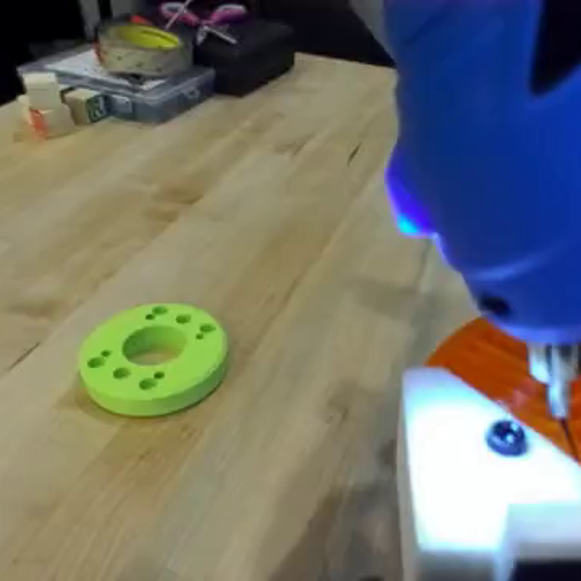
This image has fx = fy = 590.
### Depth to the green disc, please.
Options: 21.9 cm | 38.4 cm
38.4 cm

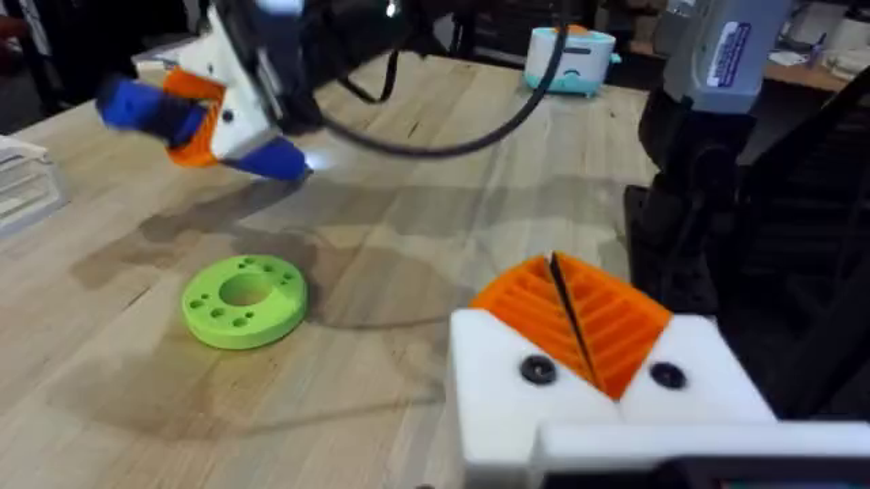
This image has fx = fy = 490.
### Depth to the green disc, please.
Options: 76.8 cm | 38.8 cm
38.8 cm

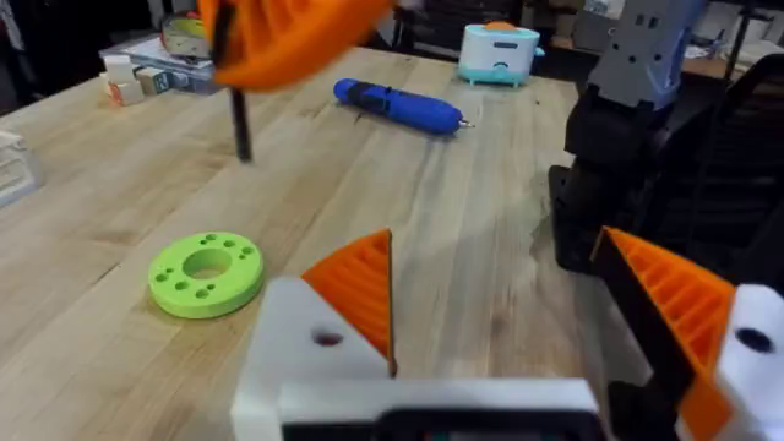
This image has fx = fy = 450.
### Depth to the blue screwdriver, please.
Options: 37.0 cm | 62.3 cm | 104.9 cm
62.3 cm

